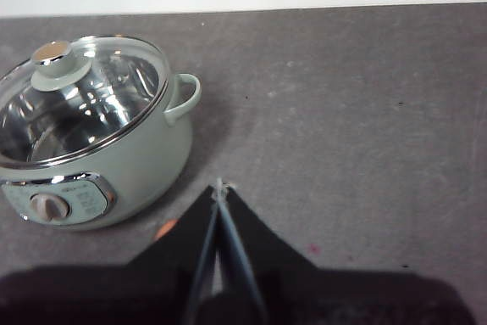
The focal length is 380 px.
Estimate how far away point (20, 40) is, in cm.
88.5
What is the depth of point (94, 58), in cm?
51.6
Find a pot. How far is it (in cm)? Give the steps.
Position in the image: (118, 159)
Edge pixels: (1, 189), (171, 73)
Apparent size = sqrt((171 - 1)**2 + (189 - 73)**2) = 206 px
Physical size ~ 22.0 cm
Depth = focal length * physical size / apparent size = 380 * 22.0 / 206 = 40.6 cm
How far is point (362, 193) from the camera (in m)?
0.44
